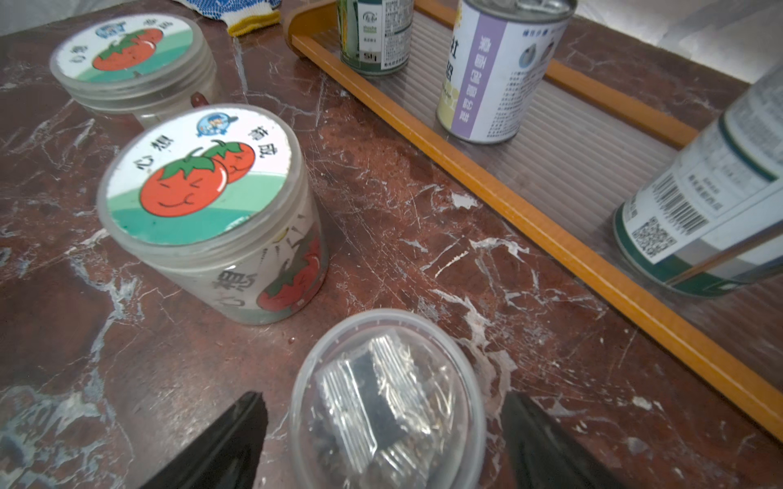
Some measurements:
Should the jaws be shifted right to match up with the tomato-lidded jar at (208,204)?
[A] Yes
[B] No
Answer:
[B]
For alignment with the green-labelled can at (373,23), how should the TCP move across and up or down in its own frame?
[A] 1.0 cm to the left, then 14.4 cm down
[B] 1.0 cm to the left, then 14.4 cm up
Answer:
[B]
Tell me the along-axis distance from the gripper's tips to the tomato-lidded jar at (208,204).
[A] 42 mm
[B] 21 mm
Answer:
[A]
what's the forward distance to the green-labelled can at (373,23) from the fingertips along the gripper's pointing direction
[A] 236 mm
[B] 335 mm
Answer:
[A]
